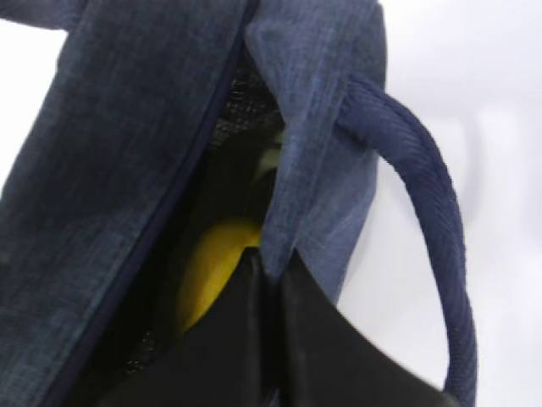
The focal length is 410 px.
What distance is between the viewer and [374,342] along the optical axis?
0.896ft

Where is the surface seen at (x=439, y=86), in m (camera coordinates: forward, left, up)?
(0.298, -0.119, 0.072)

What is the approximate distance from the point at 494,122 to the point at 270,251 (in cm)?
24.5

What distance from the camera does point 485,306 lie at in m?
0.264

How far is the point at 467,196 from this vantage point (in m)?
0.279

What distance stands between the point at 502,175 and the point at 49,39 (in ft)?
1.251

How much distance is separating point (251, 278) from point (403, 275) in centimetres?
20.7

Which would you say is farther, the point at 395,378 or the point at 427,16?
the point at 427,16

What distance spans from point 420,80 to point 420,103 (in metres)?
0.017

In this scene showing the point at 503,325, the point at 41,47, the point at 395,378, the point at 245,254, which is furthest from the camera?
the point at 41,47

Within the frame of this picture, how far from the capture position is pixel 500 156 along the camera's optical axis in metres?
0.280

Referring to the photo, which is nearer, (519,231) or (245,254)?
(245,254)

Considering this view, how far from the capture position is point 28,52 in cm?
37.2

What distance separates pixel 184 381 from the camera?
6.1 cm

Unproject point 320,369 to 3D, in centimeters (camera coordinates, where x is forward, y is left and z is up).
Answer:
(6.4, -0.7, -2.8)

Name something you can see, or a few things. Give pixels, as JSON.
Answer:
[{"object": "lemon", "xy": [210, 271]}, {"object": "loop handle", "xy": [432, 228]}]

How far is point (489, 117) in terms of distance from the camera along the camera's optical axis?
28.7 cm

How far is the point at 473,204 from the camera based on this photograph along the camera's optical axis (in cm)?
27.7
